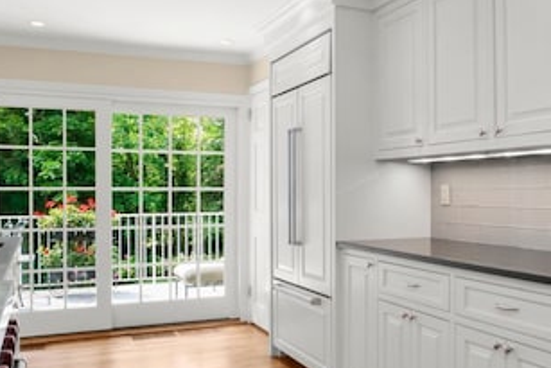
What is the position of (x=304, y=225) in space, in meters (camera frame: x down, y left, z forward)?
(0.27, -0.19, 3.85)

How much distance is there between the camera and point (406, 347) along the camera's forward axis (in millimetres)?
2832

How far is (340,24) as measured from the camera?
349 centimetres

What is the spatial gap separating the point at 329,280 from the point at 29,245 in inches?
108

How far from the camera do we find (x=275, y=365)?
4.14m

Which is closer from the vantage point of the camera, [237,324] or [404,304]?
[404,304]

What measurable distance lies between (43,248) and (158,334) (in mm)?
1180

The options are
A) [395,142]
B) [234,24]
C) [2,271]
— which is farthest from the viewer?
[234,24]

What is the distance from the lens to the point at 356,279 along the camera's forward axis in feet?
10.8

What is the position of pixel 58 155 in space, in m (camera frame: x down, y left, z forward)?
(-0.24, 1.79, 5.03)

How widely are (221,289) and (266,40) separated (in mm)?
2335

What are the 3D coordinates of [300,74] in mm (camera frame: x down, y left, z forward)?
(-724, -170, 3921)

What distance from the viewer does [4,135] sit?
4948mm

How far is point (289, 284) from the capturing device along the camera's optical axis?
4093 mm

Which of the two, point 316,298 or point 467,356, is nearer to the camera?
point 467,356

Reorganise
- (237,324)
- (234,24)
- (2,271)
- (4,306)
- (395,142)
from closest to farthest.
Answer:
(4,306), (2,271), (395,142), (234,24), (237,324)

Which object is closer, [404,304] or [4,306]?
[4,306]

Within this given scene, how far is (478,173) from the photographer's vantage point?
3.14 meters

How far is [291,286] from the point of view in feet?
13.3

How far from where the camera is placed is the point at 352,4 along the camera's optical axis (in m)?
3.50

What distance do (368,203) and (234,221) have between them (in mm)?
2275

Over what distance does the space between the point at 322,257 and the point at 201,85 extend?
7.96 feet

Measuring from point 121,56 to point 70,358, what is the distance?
2.48 m
